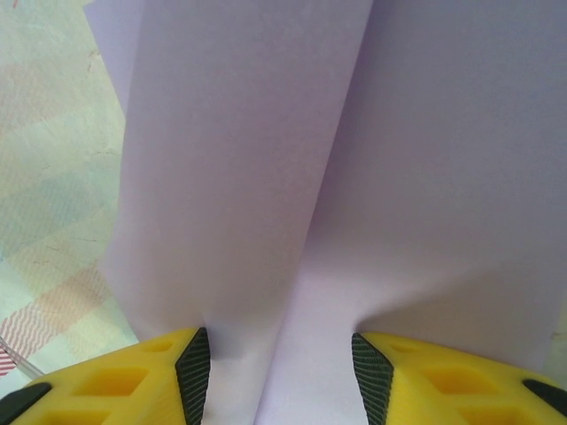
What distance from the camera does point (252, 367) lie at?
0.104 m

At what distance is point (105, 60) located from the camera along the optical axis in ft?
0.289

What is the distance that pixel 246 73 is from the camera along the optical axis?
63mm

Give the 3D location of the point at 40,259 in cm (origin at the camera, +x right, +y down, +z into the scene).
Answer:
(-14.2, 2.7, 20.5)

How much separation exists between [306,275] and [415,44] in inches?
2.14

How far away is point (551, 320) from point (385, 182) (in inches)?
1.51

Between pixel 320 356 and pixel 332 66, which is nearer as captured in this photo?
pixel 332 66

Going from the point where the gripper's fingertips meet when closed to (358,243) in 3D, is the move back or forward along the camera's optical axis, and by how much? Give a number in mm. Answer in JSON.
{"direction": "back", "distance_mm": 20}

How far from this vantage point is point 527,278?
0.060m

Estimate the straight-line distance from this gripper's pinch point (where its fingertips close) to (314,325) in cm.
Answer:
1.0

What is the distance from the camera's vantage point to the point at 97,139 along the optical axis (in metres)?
0.109

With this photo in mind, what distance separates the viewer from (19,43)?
10.5 cm

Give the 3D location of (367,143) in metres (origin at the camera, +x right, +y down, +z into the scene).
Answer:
(0.016, -0.012, 0.061)

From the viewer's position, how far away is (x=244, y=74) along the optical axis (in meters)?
0.064

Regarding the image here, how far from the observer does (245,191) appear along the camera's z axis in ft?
0.247

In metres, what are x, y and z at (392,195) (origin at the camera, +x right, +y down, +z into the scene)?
(0.021, -0.003, 0.064)

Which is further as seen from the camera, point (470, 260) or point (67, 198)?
point (67, 198)

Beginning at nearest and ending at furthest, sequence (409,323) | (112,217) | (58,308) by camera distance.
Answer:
(409,323) → (112,217) → (58,308)

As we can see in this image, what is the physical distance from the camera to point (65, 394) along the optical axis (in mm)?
61

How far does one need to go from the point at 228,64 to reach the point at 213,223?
0.116 feet

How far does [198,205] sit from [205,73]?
29mm

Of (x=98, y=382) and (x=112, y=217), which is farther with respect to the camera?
(x=112, y=217)

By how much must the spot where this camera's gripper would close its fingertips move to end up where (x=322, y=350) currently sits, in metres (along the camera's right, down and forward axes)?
(0.011, 0.004, 0.005)

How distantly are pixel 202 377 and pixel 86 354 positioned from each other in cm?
23.0

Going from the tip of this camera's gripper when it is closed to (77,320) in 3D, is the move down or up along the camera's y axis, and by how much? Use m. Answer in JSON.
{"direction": "down", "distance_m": 0.037}

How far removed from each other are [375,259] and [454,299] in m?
0.017

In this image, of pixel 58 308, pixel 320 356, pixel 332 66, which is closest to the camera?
pixel 332 66
